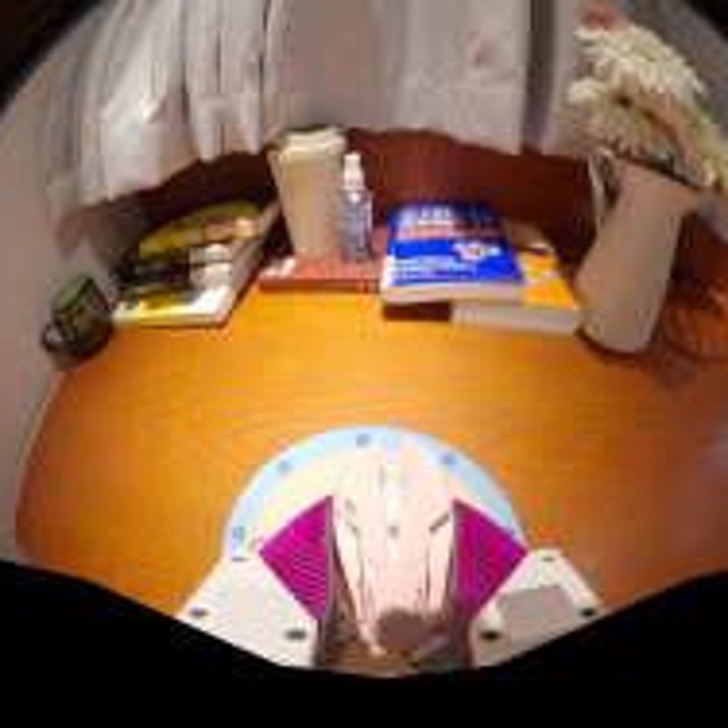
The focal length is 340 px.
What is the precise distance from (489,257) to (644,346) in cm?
23.6

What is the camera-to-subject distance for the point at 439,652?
153 mm

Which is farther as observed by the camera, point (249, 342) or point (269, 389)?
point (249, 342)

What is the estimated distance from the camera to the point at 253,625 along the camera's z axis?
6.2 centimetres

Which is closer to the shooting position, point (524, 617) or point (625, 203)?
point (524, 617)

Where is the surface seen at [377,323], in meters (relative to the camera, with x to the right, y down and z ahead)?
(0.014, -0.044, 0.366)

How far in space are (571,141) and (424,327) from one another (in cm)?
29.5

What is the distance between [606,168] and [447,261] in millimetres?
255

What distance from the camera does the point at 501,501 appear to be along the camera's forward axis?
0.737ft

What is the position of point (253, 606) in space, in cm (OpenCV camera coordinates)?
(-3.1, 6.5, 7.0)

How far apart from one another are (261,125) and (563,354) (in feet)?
1.293

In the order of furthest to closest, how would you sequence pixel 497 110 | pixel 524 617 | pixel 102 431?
pixel 102 431, pixel 497 110, pixel 524 617

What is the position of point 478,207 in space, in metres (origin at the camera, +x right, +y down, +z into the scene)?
(0.162, -0.229, 0.435)

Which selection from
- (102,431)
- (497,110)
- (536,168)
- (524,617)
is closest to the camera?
(524,617)

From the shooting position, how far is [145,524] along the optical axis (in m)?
0.223

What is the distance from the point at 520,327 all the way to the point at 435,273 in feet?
0.370

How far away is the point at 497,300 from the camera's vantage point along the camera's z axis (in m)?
0.324

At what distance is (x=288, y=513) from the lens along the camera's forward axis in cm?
23.1

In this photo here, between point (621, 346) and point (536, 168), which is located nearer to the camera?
point (621, 346)

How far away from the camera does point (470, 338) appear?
1.124 ft

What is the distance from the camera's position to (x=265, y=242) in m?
0.462

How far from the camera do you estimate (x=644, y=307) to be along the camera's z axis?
27.0cm

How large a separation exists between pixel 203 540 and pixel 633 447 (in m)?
0.387
